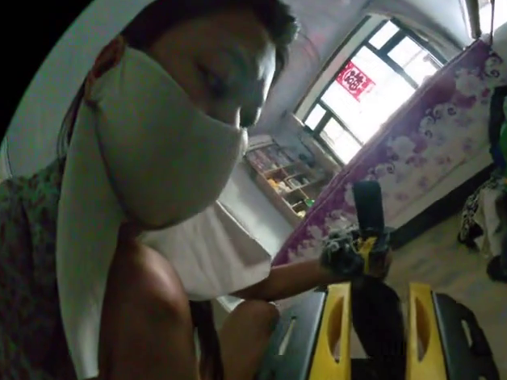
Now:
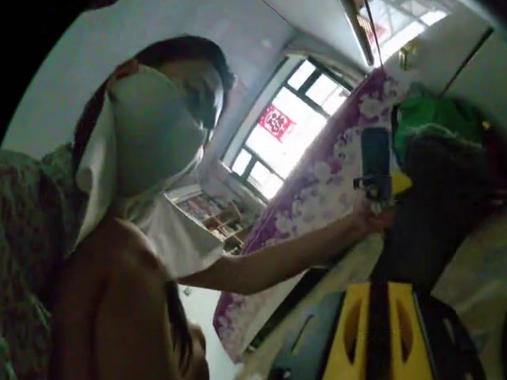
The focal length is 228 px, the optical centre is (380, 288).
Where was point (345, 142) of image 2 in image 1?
[434, 119]
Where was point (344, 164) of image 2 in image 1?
[430, 143]
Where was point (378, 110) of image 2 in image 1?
[476, 90]
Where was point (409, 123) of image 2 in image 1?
out of view
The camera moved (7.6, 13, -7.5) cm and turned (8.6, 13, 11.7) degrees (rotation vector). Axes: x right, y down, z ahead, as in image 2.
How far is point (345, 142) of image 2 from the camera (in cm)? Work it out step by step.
Same point in image 1: (434, 119)
Lens distortion: too large to triangulate
Depth ≈ 105.9 cm
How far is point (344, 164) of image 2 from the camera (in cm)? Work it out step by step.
Same point in image 1: (430, 143)
Lens distortion: too large to triangulate
Depth ≈ 111.1 cm
